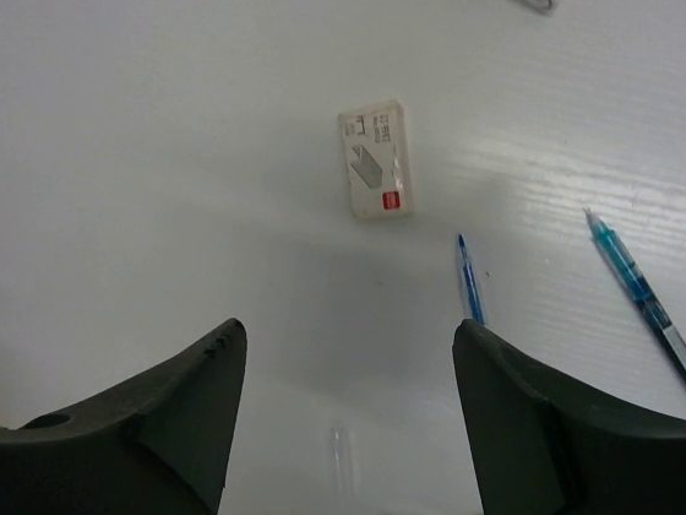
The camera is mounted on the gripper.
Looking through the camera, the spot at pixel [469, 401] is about 128 millimetres away.
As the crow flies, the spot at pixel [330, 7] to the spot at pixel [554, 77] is 117 millimetres.
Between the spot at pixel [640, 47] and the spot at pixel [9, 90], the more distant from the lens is the spot at pixel [9, 90].
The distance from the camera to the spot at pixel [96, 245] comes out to 304 millimetres.
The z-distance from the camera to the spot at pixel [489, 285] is 239 millimetres.
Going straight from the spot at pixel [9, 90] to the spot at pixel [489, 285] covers 318 millimetres.
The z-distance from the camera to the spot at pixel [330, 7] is 245 millimetres.
